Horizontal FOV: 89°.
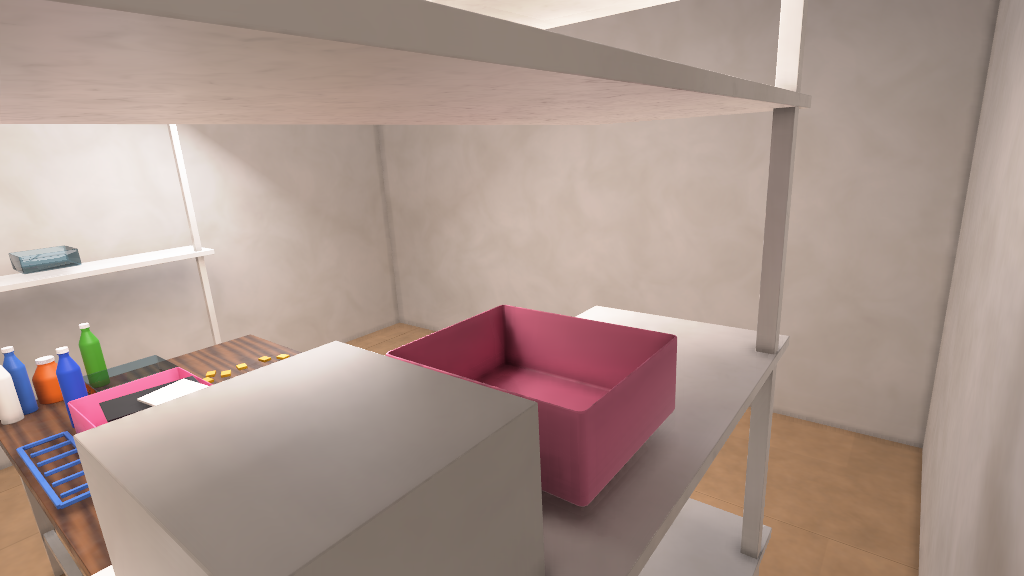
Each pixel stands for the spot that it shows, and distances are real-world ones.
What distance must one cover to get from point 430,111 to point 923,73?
277.3 cm

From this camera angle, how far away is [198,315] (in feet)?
12.376

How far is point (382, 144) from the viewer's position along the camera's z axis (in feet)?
15.785

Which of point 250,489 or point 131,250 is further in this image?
point 131,250

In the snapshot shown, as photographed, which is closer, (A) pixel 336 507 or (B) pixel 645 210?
(A) pixel 336 507

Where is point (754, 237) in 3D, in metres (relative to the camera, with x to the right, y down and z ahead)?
(1.410, -0.294, 3.028)

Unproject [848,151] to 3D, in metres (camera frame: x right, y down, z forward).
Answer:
(1.716, -0.696, 2.655)

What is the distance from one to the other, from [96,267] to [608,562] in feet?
10.987

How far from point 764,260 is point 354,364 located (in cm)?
89.6

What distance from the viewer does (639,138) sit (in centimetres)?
330.8

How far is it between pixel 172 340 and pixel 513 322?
3561 mm

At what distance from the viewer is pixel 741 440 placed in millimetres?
2924

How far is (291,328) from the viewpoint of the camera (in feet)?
14.300

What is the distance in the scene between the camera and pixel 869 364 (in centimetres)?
282.2

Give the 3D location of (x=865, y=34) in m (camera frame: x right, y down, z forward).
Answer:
(1.700, -1.219, 2.505)

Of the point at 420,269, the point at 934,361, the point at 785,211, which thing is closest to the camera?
the point at 785,211

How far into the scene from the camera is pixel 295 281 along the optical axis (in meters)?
4.337

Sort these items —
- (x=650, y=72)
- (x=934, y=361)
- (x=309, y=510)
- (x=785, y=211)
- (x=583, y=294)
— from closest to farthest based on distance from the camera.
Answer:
(x=309, y=510) → (x=650, y=72) → (x=785, y=211) → (x=934, y=361) → (x=583, y=294)

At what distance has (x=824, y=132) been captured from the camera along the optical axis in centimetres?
269.9

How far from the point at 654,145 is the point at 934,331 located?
1.777 meters

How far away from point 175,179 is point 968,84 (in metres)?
4.508

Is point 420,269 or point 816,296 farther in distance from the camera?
point 420,269

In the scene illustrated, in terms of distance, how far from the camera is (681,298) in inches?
133.41
